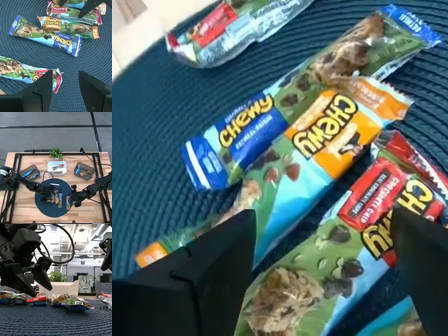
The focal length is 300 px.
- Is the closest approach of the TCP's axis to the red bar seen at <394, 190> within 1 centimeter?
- no
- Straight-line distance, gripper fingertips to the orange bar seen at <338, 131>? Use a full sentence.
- The distance separating the orange bar seen at <338, 131> from the fingertips is 4.4 centimeters.
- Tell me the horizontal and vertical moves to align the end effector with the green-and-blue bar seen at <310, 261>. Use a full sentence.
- Relative to where the gripper currently aims, the green-and-blue bar seen at <310, 261> lies 0.6 centimeters to the left and 1.5 centimeters down.
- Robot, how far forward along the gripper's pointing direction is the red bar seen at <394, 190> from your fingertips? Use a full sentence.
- Depth-wise, along the approach, the red bar seen at <394, 190> lies in front of the fingers by 0.9 centimeters.
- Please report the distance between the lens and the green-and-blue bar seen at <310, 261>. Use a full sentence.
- Relative to the camera, the green-and-blue bar seen at <310, 261> sits at a depth of 11.3 centimeters.
